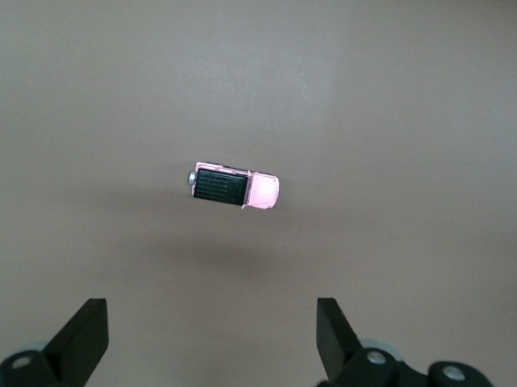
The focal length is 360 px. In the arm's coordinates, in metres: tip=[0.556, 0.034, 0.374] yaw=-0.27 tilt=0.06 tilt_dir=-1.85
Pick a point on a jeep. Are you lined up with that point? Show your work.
Jeep: pixel (234, 188)
Going straight down, the gripper lands at: (228, 180)
Offset right in the picture ≈ 0.009 m
Offset up in the picture ≈ -0.011 m
Picture right, in the arm's axes = (cos(yaw), sin(yaw)) = (cos(-0.27), sin(-0.27)) = (0.964, -0.267)
Picture up, in the arm's axes = (-sin(yaw), cos(yaw)) = (0.267, 0.964)
Move = offset right × picture right + offset up × picture up = 0.009 × (0.964, -0.267) + (-0.011) × (0.267, 0.964) = (0.006, -0.013) m
Target = tip + move = (0.556, 0.034) + (0.006, -0.013) = (0.562, 0.021) m
Distance to move = √(0.006² + (-0.013)²) = 0.014 m
Lined up (within 0.02 m)? 0.014 < 0.02, so yes
